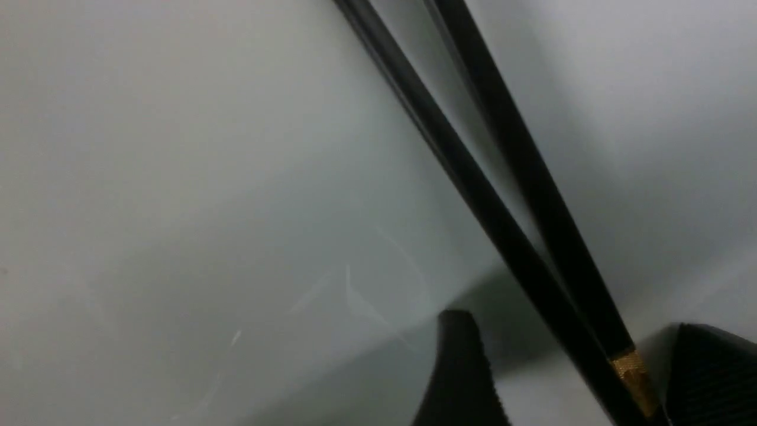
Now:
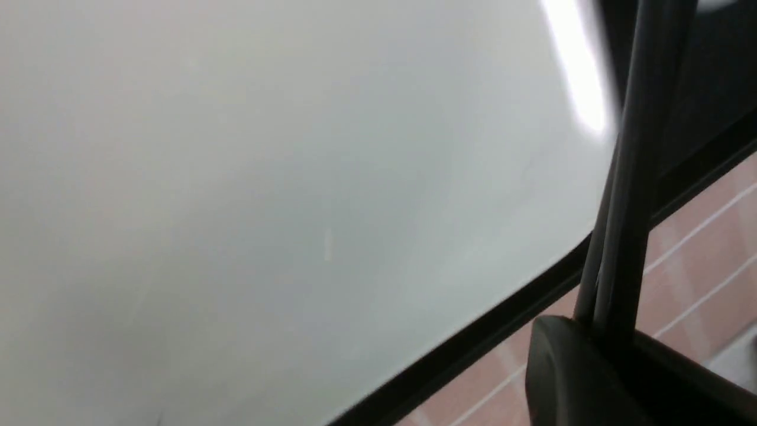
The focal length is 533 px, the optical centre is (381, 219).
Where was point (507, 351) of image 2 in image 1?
out of view
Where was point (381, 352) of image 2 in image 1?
out of view
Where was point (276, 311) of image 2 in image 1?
out of view
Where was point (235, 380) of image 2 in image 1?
out of view
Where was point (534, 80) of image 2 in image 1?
out of view
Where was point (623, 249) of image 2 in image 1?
on the gripper
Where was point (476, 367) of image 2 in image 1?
out of view
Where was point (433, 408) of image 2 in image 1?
out of view
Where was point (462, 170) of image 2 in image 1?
out of view
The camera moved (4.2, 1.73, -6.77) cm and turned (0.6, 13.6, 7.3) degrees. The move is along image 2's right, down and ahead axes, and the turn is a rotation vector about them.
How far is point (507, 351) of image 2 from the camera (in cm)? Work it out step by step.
Match in image 1: out of view, so can't triangulate
Depth by eye ≈ 24.2 cm
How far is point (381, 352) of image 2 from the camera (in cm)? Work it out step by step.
Match in image 1: out of view, so can't triangulate
Depth by eye ≈ 21.8 cm
